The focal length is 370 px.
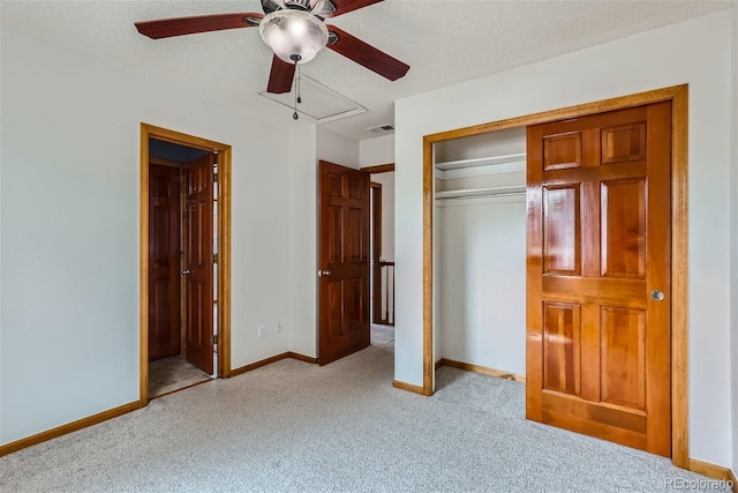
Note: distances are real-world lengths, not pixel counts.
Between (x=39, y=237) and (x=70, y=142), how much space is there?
0.63m

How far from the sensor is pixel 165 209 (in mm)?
3939

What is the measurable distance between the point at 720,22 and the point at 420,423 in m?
2.84

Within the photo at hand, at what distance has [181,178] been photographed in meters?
3.92

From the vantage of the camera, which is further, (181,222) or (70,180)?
(181,222)

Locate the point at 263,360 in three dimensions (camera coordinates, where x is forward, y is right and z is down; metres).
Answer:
(3.68, -1.05, 1.14)

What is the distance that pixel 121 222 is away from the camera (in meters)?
2.60

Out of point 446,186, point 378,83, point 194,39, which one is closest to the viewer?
point 194,39

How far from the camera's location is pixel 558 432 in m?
2.38

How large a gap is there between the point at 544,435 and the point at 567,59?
2.39 metres

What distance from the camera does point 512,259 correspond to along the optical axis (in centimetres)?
328

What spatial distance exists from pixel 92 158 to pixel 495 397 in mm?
3367

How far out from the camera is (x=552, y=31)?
212 centimetres

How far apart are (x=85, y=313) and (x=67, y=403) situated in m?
0.57

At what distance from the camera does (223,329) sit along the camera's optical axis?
332 centimetres

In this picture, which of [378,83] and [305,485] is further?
[378,83]

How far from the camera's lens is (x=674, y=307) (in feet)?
6.69

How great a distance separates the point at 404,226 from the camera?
3.06m

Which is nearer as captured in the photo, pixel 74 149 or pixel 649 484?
pixel 649 484

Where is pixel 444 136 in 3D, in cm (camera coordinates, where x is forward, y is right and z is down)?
(285, 58, -84)

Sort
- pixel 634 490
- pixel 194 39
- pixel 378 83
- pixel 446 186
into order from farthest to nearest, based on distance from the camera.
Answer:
pixel 446 186 > pixel 378 83 > pixel 194 39 > pixel 634 490

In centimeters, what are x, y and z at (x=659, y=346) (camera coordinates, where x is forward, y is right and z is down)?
(210, 165, 57)

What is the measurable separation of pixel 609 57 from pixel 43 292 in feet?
12.2
